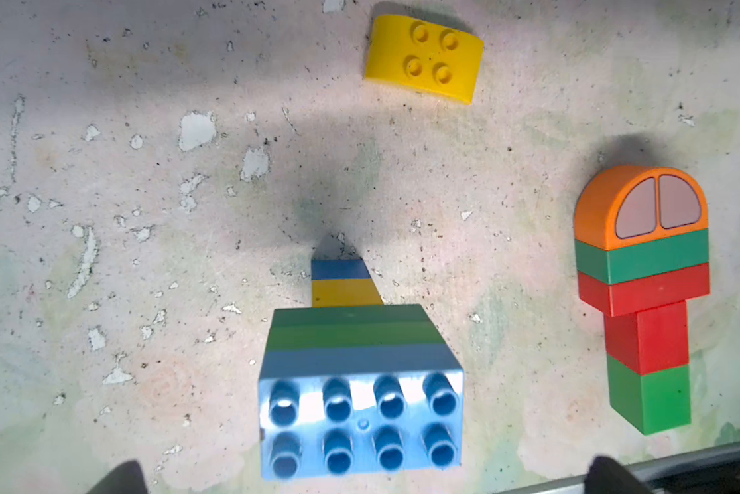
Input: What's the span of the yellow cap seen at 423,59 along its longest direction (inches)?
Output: approx. 2.4 in
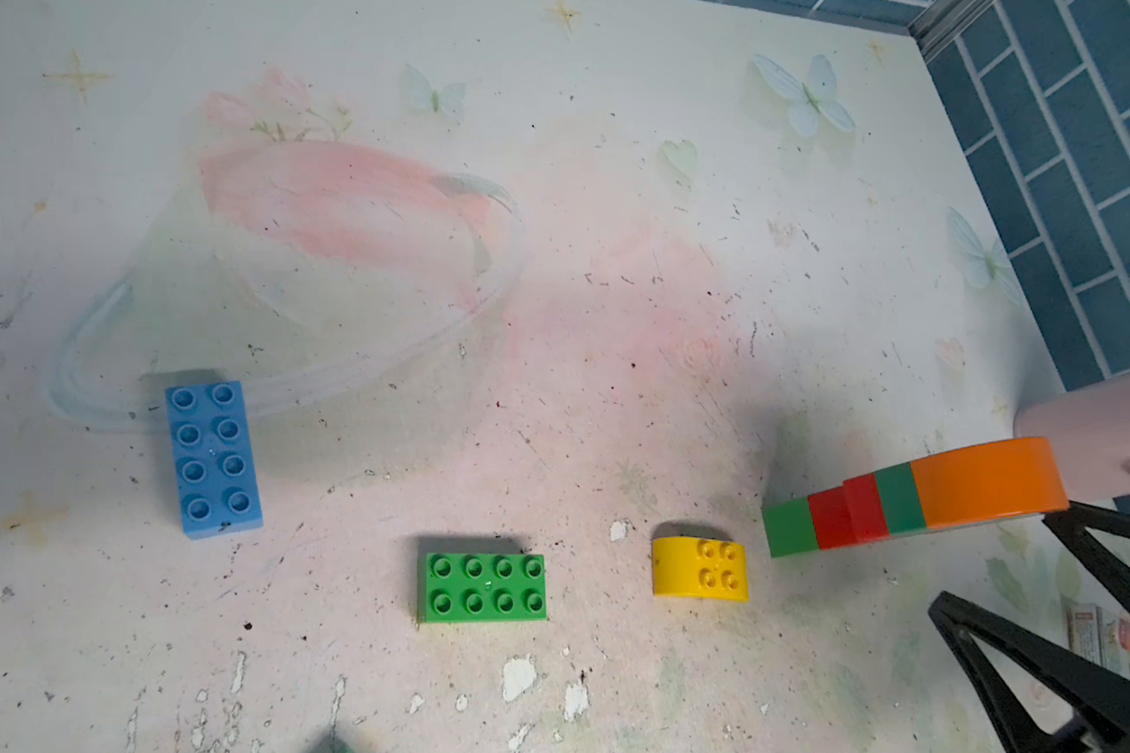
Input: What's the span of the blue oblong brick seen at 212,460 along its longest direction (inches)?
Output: approx. 2.5 in
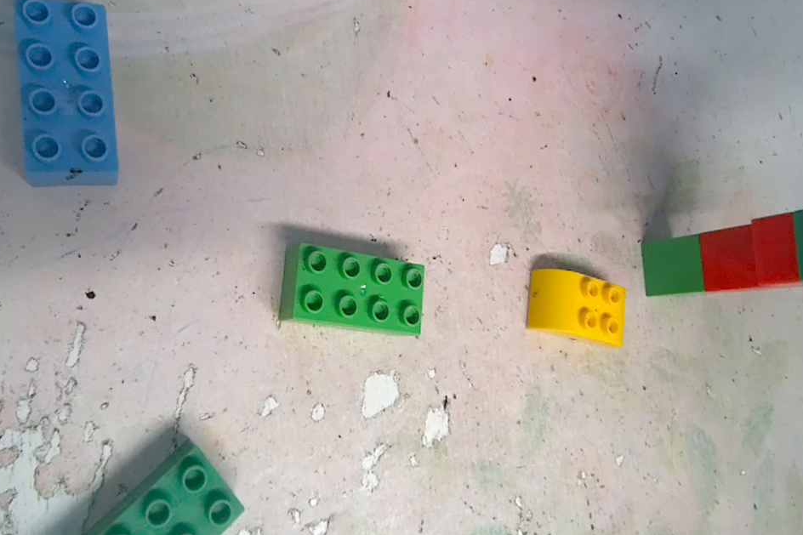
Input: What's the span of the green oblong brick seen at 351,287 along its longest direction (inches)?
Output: approx. 2.6 in
